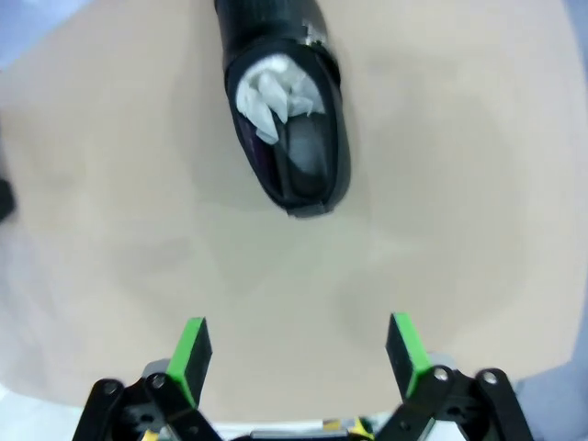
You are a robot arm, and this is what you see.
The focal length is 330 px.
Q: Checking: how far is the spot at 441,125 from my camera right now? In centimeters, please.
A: Roughly 27.9 centimetres.
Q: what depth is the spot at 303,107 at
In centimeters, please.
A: Roughly 22.1 centimetres.
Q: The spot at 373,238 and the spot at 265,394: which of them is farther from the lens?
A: The spot at 265,394.
